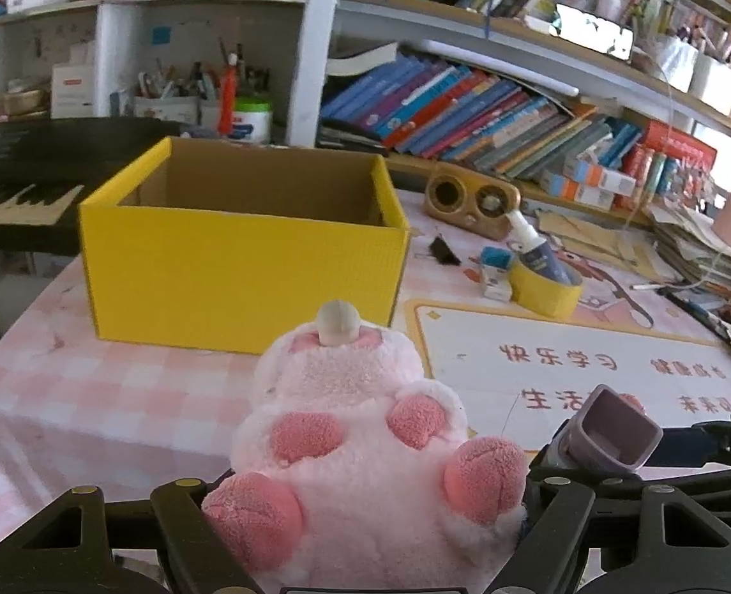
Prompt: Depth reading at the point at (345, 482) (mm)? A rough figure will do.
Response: Its depth is about 97 mm.

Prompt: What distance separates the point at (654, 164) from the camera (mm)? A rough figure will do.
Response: 863 mm from the camera.

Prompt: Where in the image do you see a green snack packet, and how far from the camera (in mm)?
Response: This image doesn't seem to have a green snack packet in it.

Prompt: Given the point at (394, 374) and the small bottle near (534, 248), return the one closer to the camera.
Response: the point at (394, 374)

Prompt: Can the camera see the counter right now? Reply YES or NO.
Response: YES

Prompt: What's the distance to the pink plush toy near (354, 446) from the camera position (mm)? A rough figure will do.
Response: Around 103 mm.

